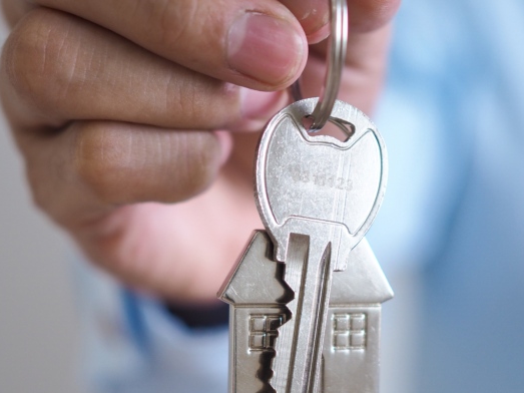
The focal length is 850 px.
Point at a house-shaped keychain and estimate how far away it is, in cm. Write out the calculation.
Location: (339, 339)
Edge pixels: (230, 323), (379, 335)
Size in pixels = √((379 - 230)² + (335 - 323)²) = 149 px
Actual size ≈ 2.4 cm
Distance = focal length × actual size / size in pixels = 850 × 2.4 / 149 = 13.7 cm
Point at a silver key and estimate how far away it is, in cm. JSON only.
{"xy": [313, 237], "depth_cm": 13.0}
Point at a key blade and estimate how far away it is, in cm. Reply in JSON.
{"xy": [301, 340], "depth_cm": 13.1}
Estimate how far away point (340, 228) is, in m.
0.133
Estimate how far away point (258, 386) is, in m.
0.132
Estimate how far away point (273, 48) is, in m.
0.124
